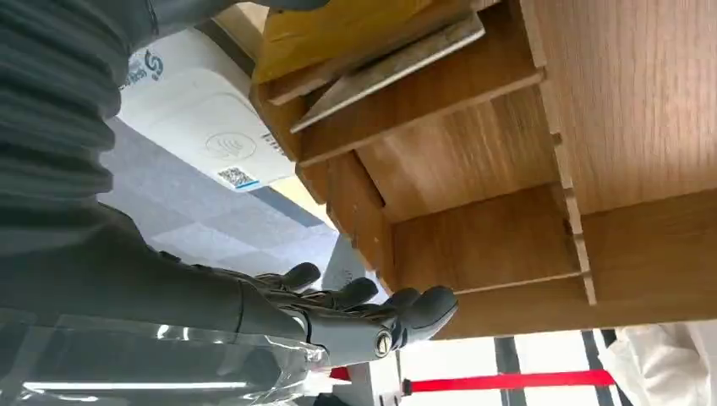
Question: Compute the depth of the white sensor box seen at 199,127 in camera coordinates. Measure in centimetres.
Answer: 21.5 cm from the camera.

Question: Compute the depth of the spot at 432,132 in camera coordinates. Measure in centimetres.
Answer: 18.7 cm from the camera.

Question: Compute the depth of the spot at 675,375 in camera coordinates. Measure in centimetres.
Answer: 69.7 cm from the camera.

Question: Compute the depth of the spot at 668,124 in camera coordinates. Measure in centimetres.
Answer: 16.4 cm from the camera.

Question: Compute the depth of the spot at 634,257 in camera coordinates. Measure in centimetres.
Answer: 18.3 cm from the camera.

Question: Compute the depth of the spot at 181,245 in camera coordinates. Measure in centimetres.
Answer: 237.9 cm from the camera.

